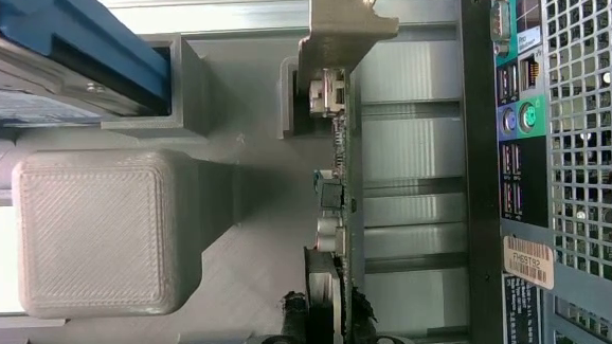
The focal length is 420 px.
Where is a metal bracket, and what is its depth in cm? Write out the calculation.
Position in the image: (346, 28)
Edge pixels: (310, 31), (396, 35)
Span in the image = sqrt((396 - 310)^2 + (35 - 31)^2) = 86 px
True span: about 1.9 cm
Distance from the camera = focal length * true span / span in the image = 420 * 1.9 / 86 = 9.3 cm
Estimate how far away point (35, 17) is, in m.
0.084
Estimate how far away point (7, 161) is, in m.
0.202
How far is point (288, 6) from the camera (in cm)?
21.2
